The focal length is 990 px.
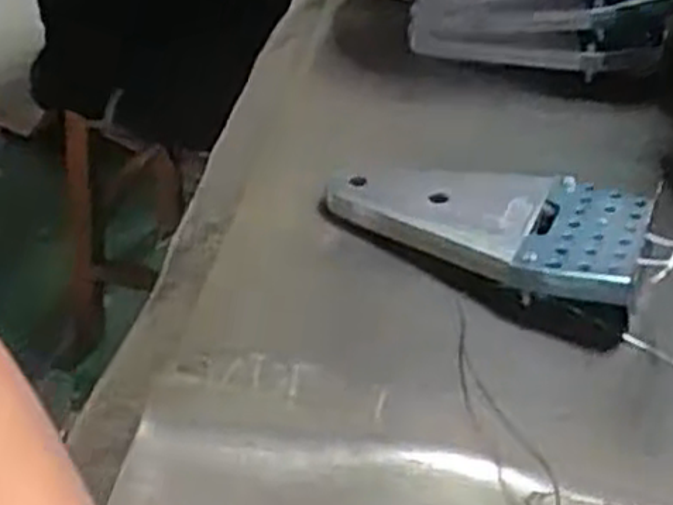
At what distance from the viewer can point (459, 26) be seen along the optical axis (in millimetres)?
531

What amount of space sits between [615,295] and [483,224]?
60 mm

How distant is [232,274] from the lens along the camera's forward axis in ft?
1.317

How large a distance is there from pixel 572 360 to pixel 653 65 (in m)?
0.224

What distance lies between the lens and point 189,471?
307 millimetres

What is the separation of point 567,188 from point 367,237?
87 millimetres

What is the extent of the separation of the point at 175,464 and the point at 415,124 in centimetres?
27.0

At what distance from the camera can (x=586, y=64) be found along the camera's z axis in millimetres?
524

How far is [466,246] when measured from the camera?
389 mm

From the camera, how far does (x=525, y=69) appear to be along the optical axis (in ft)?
1.730

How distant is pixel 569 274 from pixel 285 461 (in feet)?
0.436

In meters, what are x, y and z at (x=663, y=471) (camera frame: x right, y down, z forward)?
(0.107, 0.072, 0.327)

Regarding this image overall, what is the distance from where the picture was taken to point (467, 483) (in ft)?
1.007

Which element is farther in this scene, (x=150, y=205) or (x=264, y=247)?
(x=150, y=205)

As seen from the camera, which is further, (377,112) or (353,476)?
(377,112)

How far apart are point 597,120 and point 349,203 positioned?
0.171m

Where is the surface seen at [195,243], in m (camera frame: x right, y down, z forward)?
(-0.060, -0.004, 0.422)

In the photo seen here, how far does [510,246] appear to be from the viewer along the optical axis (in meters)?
0.386

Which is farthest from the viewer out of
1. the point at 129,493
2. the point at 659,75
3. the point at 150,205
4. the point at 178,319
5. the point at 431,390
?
the point at 150,205

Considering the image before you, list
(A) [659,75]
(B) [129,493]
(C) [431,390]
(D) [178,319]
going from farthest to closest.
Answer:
(A) [659,75], (D) [178,319], (C) [431,390], (B) [129,493]

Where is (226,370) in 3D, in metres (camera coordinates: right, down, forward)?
(-0.039, 0.041, 0.350)

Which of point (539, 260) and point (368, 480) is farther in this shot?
point (539, 260)

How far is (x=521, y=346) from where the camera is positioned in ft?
1.216
